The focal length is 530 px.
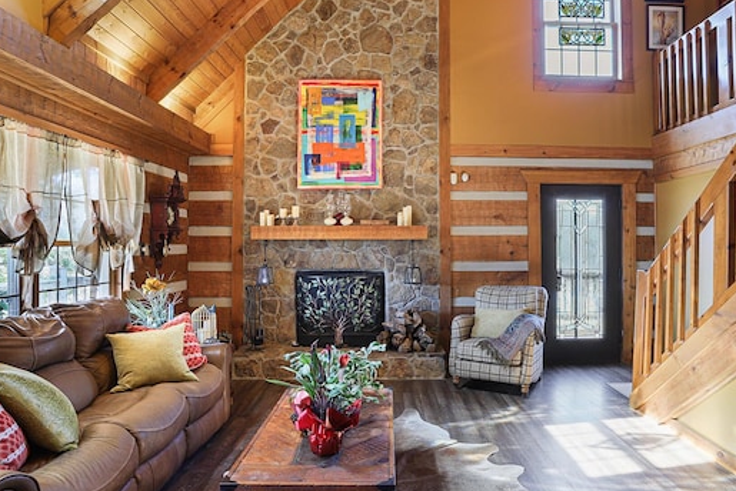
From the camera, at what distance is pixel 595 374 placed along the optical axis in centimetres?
549

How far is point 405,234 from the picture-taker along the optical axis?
19.0 ft

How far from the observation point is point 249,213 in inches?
240

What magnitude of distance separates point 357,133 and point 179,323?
310 centimetres

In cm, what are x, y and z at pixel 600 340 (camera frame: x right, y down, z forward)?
(273, 111, 601)

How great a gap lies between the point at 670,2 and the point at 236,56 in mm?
5025

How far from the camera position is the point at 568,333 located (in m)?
6.02

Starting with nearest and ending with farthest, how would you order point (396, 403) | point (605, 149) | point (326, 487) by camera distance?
point (326, 487)
point (396, 403)
point (605, 149)

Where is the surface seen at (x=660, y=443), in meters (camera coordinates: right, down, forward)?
(2.03, 1.37, 3.53)

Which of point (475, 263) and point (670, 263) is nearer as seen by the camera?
point (670, 263)

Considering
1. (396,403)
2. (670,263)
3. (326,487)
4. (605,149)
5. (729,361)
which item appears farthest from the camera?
(605,149)

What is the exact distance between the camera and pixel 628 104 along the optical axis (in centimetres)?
599

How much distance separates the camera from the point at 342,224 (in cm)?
583

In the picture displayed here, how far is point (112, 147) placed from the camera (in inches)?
176

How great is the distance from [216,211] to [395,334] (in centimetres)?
249

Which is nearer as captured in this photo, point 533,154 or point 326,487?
point 326,487

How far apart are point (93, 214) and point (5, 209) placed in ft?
3.24

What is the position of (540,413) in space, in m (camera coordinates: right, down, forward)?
(1.42, 1.38, 4.24)

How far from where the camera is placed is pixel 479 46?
6027mm

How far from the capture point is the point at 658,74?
5827 millimetres

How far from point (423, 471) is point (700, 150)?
13.7ft

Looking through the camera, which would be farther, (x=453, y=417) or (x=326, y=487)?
(x=453, y=417)

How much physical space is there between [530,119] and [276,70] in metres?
2.97
